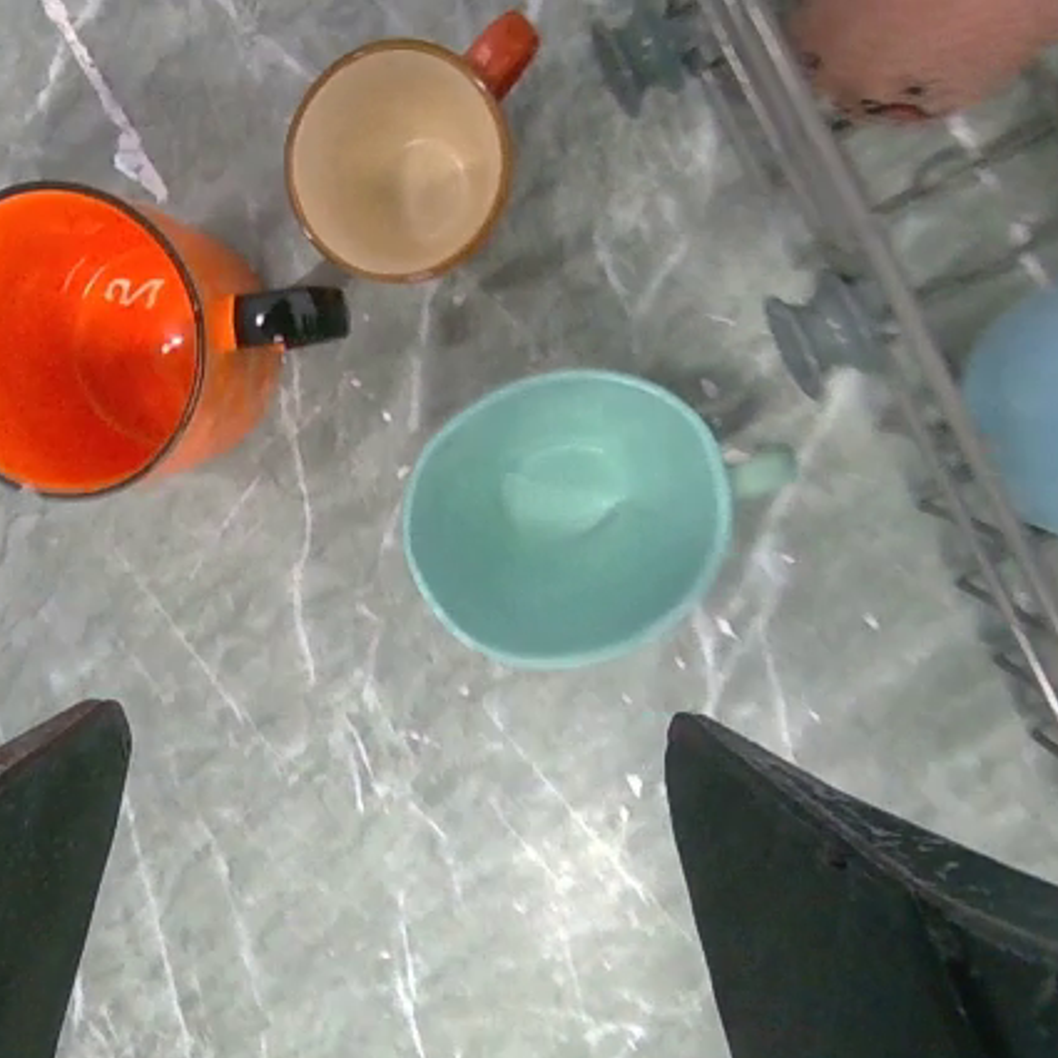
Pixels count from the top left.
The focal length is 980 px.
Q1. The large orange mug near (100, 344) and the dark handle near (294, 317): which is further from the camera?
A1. large orange mug

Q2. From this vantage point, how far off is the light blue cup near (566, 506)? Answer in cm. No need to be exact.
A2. 34

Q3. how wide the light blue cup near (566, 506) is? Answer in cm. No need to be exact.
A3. 9

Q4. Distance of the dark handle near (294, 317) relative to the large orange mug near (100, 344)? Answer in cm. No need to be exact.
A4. 11

